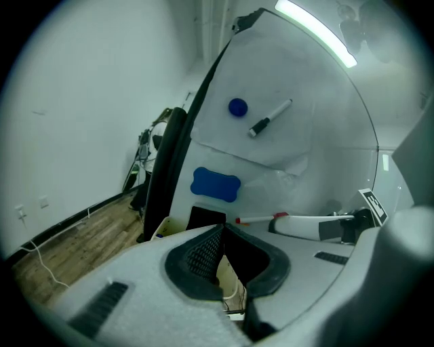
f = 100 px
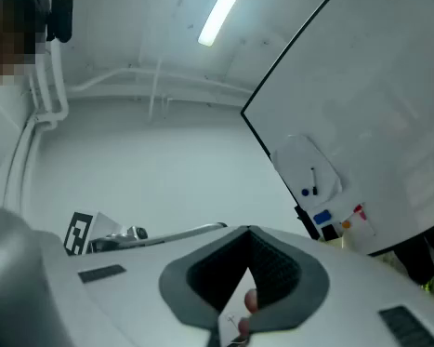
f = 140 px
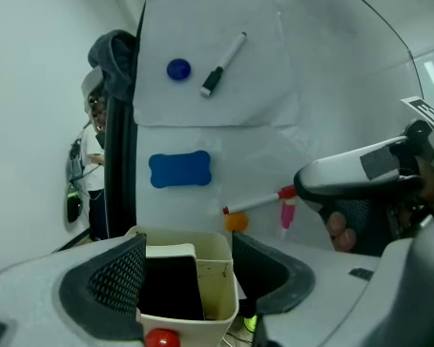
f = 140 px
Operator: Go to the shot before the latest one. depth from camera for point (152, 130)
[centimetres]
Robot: ~191.5 centimetres
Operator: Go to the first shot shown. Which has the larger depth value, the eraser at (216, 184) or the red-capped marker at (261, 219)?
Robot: the red-capped marker
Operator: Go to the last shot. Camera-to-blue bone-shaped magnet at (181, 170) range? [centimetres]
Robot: ~15.5 centimetres
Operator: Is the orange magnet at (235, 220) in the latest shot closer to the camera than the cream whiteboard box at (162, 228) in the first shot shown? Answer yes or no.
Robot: no
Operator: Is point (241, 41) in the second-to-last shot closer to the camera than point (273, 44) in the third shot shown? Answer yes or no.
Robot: no
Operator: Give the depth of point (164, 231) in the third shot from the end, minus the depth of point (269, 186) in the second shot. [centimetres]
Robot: -205.4 centimetres
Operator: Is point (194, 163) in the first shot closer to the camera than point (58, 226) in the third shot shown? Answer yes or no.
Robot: yes
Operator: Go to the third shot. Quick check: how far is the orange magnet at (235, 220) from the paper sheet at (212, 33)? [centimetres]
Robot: ~25.0 centimetres
